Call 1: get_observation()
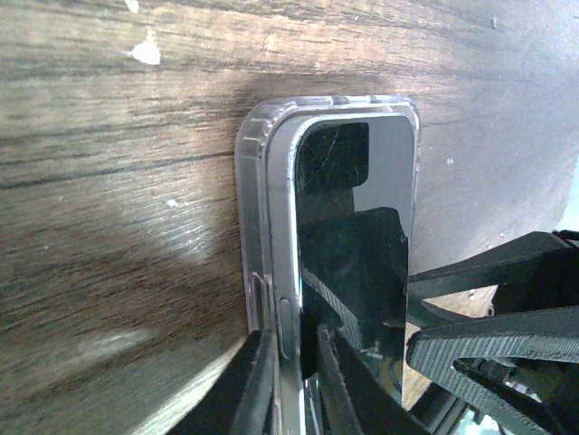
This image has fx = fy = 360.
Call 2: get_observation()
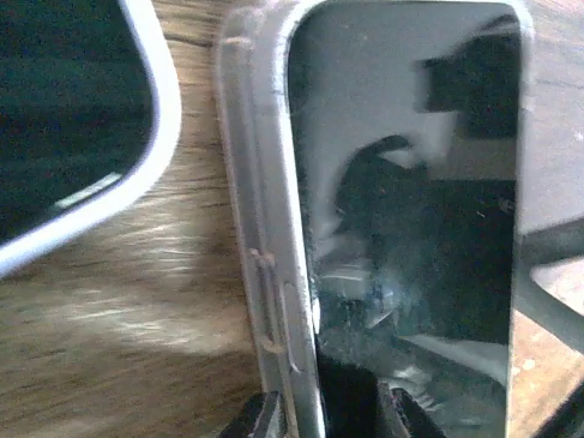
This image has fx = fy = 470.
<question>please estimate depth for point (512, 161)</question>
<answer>Around 4.2 inches</answer>
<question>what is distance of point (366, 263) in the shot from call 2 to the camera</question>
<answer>Around 3.4 inches</answer>
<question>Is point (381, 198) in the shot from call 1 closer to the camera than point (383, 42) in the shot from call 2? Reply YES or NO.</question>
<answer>NO</answer>
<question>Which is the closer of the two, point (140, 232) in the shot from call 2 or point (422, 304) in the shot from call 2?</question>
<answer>Point (140, 232) in the shot from call 2</answer>
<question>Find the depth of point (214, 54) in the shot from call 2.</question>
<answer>Around 3.1 inches</answer>
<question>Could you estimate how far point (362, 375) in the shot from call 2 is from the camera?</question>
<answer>Around 3.5 inches</answer>
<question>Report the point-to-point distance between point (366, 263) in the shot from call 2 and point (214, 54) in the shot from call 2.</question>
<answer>Around 1.7 inches</answer>
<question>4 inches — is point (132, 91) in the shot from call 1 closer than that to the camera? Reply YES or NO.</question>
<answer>YES</answer>
